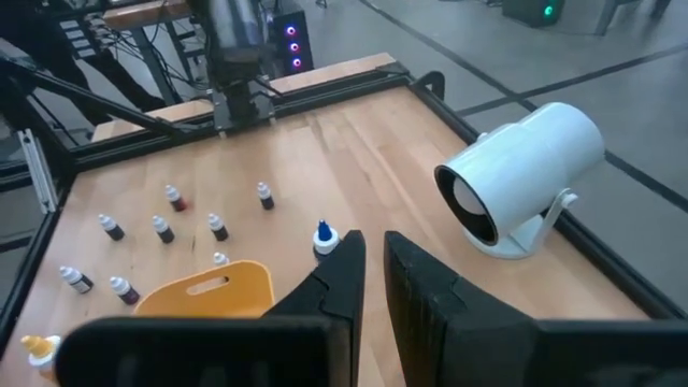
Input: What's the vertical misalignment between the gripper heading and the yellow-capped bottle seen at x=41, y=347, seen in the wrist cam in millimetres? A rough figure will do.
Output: The yellow-capped bottle seen at x=41, y=347 is 183 millimetres down.
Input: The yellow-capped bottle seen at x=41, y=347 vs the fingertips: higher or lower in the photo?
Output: The yellow-capped bottle seen at x=41, y=347 is lower in the photo.
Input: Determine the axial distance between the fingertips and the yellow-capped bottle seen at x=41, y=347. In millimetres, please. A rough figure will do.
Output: Looks like 145 millimetres.
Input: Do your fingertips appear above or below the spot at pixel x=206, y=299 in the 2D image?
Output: In the 2D image, the fingertips are above the spot at pixel x=206, y=299.
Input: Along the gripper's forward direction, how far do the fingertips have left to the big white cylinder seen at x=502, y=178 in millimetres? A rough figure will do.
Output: 239 millimetres forward.
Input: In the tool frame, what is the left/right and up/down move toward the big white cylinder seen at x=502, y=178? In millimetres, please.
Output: Go 150 millimetres to the right and 55 millimetres down.
